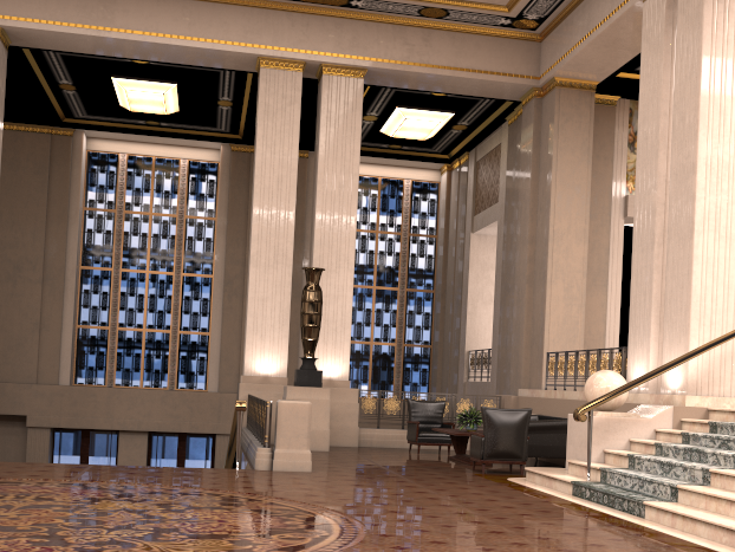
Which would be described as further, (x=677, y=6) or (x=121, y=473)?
(x=677, y=6)

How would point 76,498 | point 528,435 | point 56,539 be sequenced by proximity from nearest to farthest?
point 56,539 → point 76,498 → point 528,435

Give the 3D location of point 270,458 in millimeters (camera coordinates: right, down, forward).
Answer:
(-1118, 2089, 11891)

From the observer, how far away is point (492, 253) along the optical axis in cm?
2294

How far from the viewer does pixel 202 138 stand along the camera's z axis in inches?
945

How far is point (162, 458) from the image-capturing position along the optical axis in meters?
23.5

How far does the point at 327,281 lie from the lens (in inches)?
689

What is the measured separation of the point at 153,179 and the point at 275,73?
25.2ft

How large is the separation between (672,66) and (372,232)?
42.2 ft

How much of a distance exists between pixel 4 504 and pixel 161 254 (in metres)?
16.7

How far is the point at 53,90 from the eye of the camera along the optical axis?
21.2m

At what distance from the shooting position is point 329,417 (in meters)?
15.7

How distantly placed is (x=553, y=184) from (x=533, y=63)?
2.27m

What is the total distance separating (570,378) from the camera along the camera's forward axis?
51.9 ft

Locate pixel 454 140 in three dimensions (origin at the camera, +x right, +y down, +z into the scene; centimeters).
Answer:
(192, -297, 2317)

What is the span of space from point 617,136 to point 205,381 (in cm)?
1113

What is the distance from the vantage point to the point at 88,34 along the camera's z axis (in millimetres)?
17120

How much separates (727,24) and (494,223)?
32.0 ft

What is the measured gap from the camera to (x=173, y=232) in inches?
964

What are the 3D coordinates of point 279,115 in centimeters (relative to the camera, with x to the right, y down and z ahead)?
(-145, -264, 1764)

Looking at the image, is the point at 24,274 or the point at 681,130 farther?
the point at 24,274

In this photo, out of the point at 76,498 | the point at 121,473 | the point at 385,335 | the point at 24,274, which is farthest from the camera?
the point at 385,335
